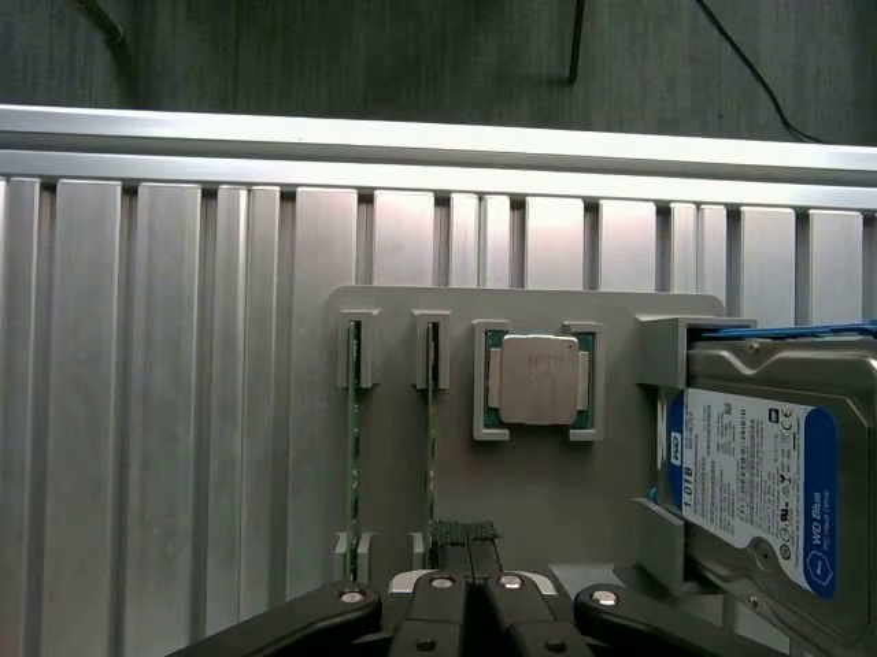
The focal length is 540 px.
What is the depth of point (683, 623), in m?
0.094
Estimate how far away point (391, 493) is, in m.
0.269
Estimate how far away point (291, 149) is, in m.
0.280
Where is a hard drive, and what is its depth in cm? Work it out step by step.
Position in the image: (769, 451)
Endpoints: (768, 340), (768, 619)
Span in the image = 619 - 340 = 279 px
Actual span ~ 10.0 cm
Depth = focal length * actual span / span in the image = 540 * 10.0 / 279 = 19.4 cm
